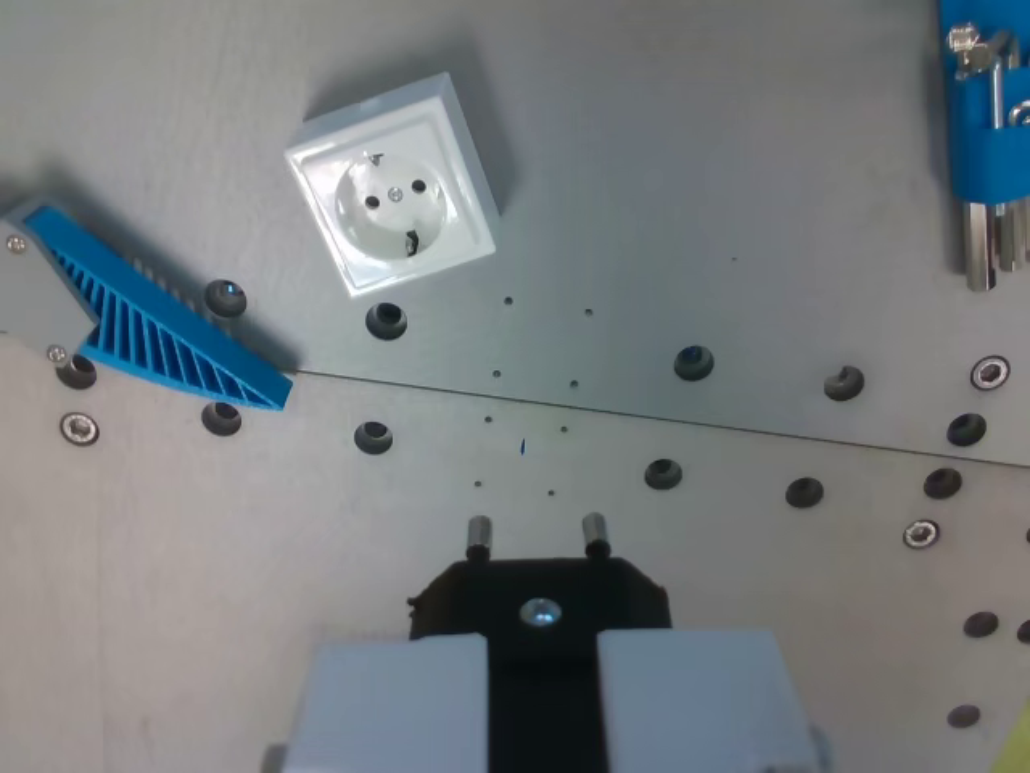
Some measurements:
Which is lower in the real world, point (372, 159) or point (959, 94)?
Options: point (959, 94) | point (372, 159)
point (959, 94)
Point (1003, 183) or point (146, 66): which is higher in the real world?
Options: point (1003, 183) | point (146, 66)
point (1003, 183)
